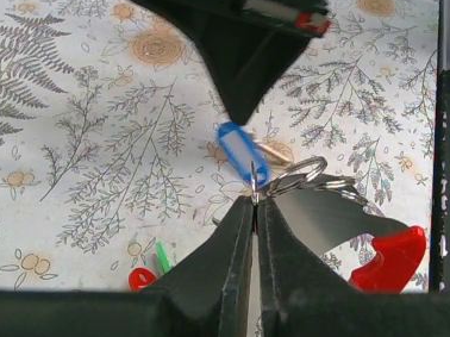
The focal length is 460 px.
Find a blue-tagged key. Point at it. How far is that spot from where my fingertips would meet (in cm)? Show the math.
Where the fingertips would meet: pixel (252, 205), depth ≈ 14.9 cm
Blue-tagged key: pixel (233, 141), depth ≈ 31.2 cm
Ahead = object depth - fingertip depth = 31.2 - 14.9 = 16.3 cm
Right of the fingertips ≈ -1.7 cm
Down from the fingertips ≈ -2.3 cm
Total distance = √(ahead² + right² + down²) = √(16.3² + (-1.7)² + (-2.3)²) = 16.5 cm
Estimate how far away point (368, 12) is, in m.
0.45
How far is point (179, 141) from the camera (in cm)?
32.6
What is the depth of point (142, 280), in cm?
25.3
